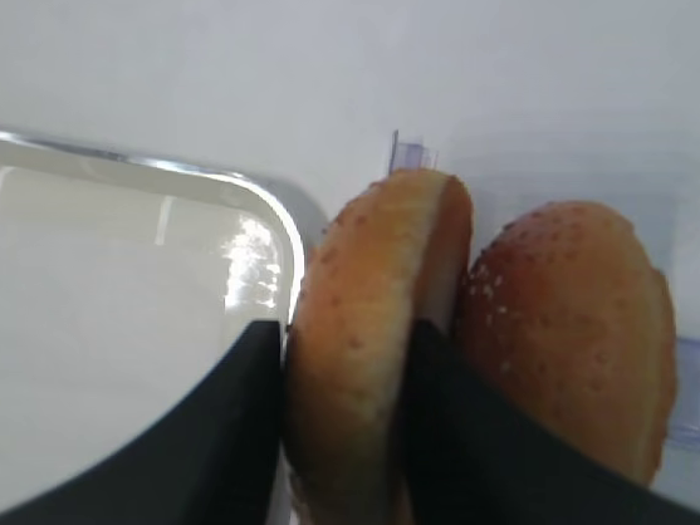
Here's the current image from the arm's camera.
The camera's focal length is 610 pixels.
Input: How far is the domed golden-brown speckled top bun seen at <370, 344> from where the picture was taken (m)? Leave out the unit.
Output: 0.097
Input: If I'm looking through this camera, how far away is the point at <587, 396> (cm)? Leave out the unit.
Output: 11.7
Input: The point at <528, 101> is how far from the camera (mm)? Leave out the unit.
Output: 210
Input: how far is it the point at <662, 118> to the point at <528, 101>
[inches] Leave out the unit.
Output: 1.7
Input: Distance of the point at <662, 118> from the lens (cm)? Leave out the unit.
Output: 20.5
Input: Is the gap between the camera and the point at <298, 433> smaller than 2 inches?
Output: No.
